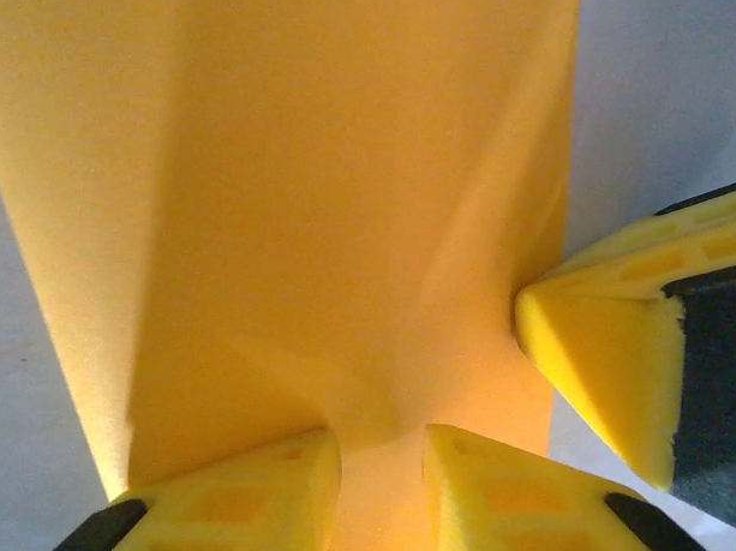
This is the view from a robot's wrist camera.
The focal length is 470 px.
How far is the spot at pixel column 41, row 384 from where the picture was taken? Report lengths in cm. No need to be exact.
about 6 cm
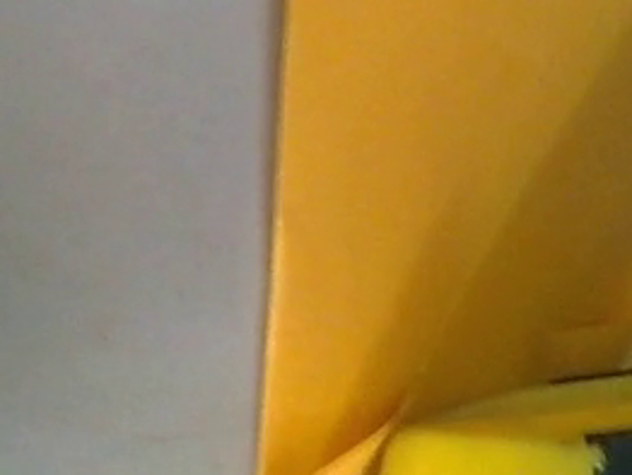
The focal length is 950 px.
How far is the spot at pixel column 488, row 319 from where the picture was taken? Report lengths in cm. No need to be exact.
about 16 cm
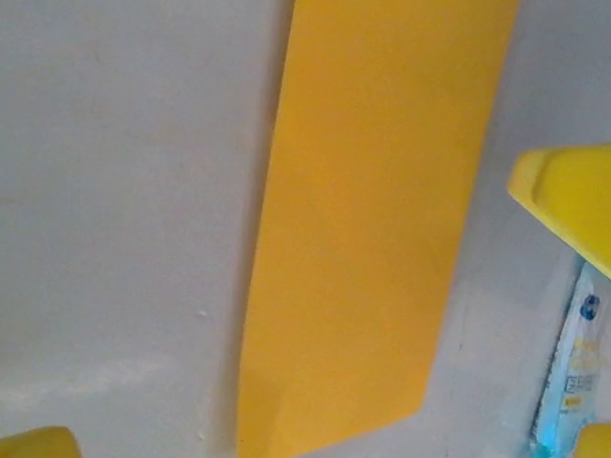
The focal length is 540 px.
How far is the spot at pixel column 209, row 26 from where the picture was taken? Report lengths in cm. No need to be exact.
about 12 cm
